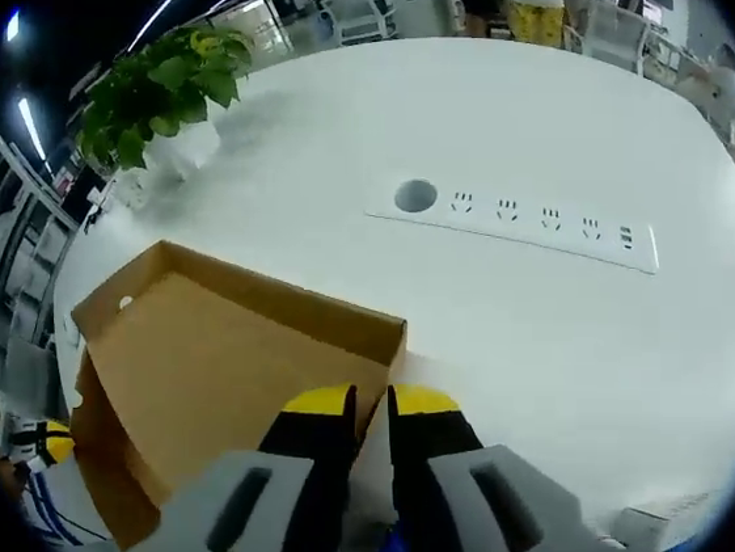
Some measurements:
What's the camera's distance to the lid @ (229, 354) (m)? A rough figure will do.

0.19

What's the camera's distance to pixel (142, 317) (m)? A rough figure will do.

0.23

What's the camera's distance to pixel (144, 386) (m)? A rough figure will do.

0.17

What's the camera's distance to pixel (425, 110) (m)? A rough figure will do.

0.32

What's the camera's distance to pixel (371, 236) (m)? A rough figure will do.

0.24

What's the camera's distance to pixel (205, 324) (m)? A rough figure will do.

0.22

